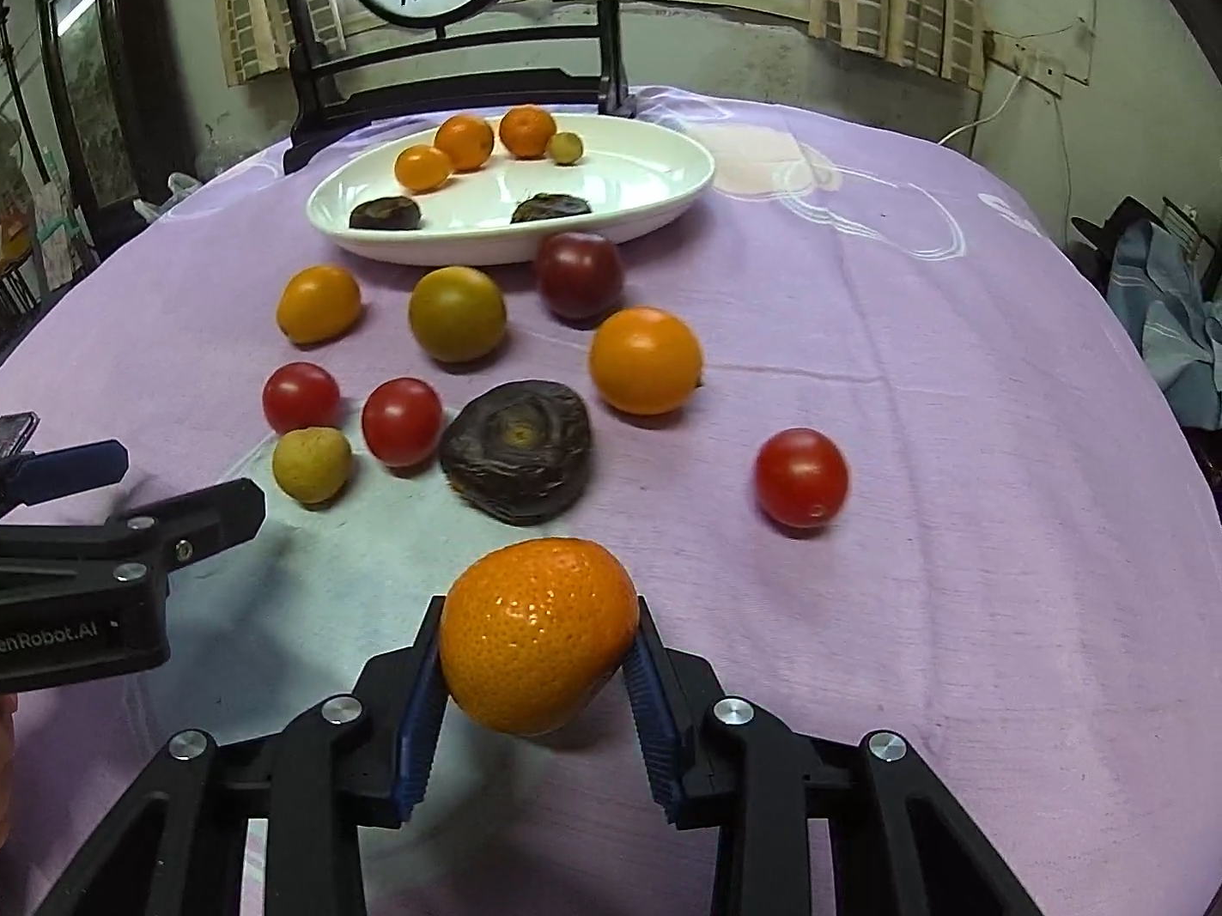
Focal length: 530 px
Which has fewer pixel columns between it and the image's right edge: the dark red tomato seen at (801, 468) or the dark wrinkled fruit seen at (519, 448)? the dark red tomato
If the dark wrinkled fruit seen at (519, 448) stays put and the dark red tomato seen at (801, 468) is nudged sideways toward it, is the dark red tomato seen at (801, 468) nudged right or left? left
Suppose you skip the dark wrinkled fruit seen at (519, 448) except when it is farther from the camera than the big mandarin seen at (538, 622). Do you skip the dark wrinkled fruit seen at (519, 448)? no
